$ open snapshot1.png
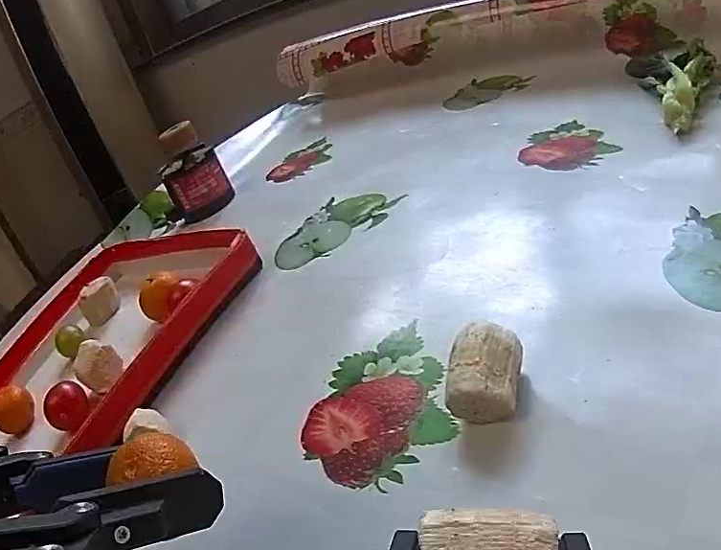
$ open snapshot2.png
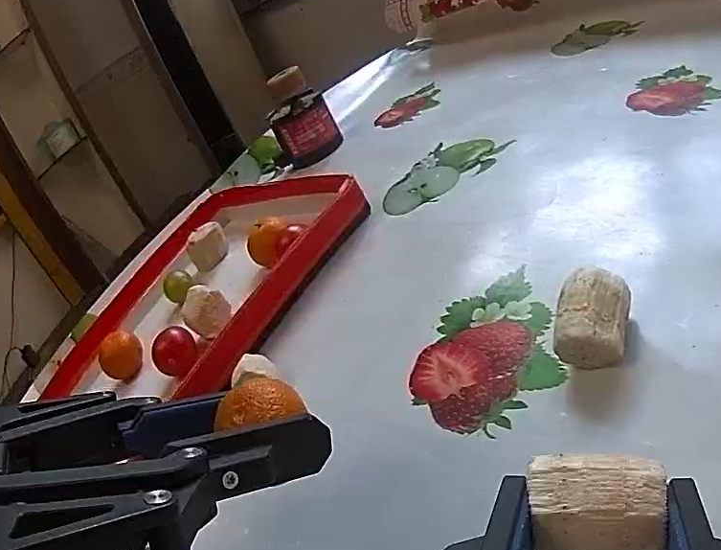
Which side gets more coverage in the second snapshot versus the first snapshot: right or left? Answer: left
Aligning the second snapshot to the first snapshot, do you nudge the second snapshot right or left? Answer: left
